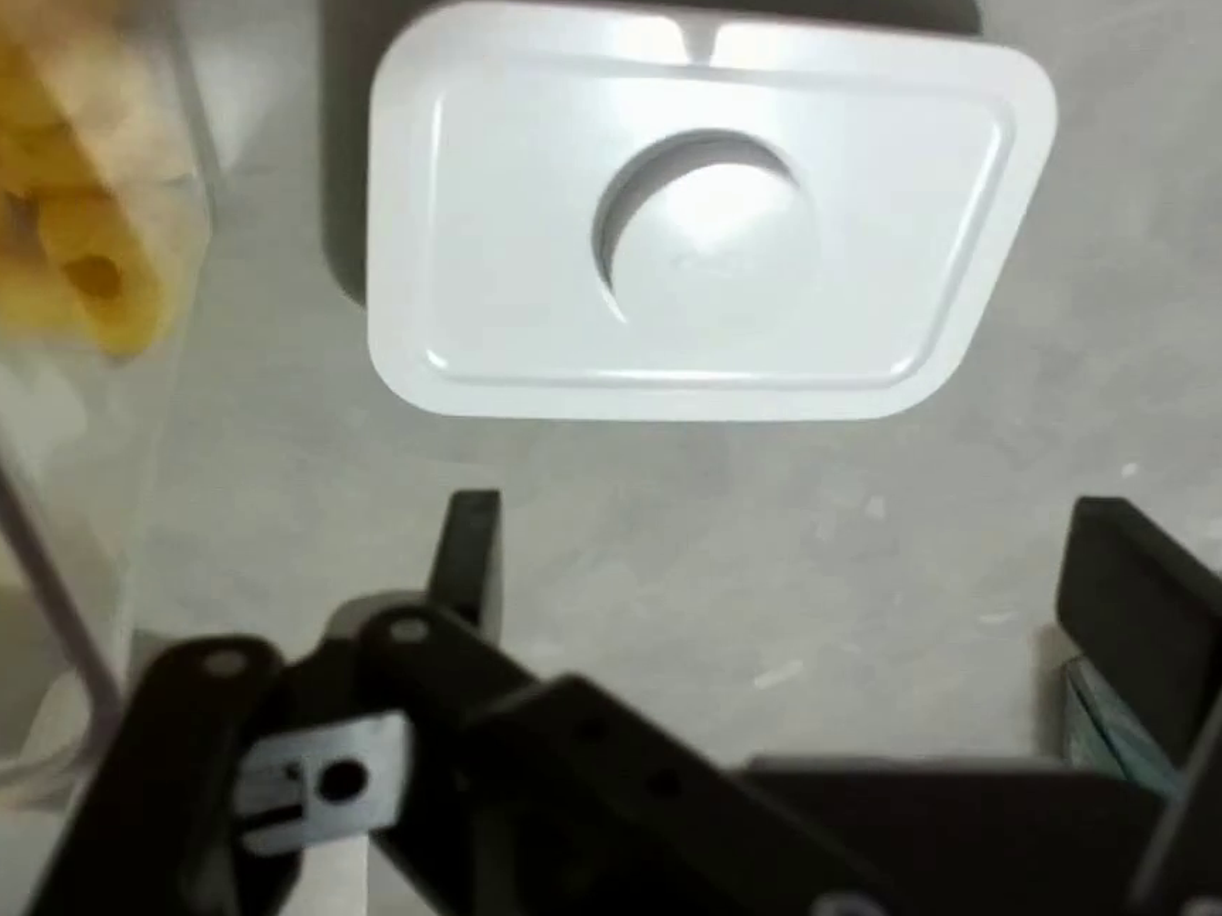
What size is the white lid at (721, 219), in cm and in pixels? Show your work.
True size ~ 17.0 cm
Opposite edges: (369, 200), (1014, 235)
Size in the image = sqrt((1014 - 369)**2 + (235 - 200)**2) = 646 px
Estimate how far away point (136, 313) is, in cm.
21.8
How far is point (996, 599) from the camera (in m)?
0.41
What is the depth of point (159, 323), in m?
0.22
